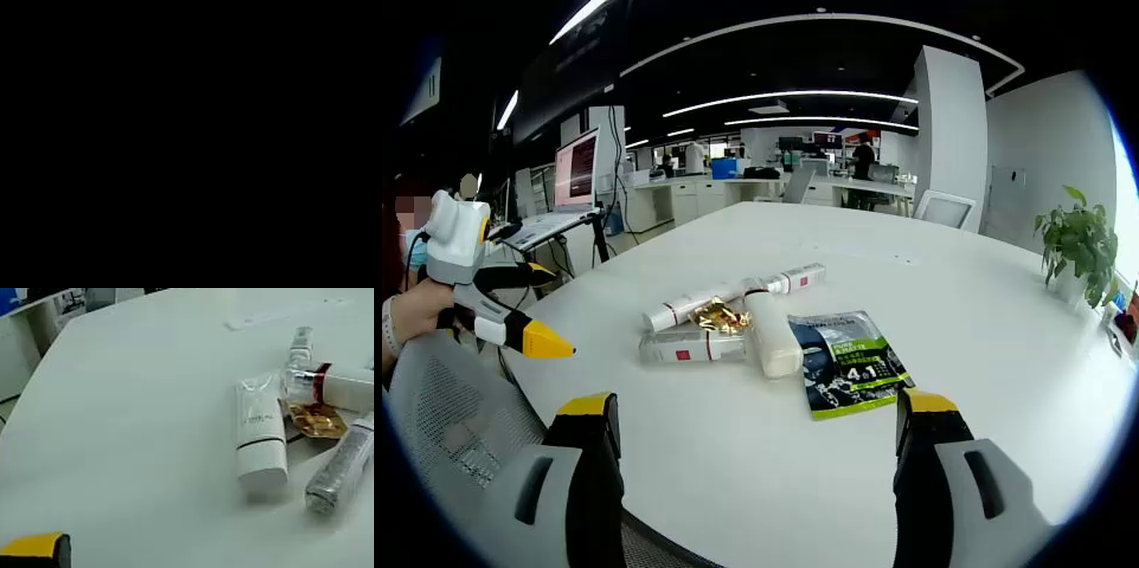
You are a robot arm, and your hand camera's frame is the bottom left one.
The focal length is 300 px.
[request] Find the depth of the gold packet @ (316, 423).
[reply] 27.4 cm.
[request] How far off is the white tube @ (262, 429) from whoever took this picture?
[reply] 25.8 cm.
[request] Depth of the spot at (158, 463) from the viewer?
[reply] 30.4 cm.
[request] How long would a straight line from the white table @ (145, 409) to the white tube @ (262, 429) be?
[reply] 18.0 cm.
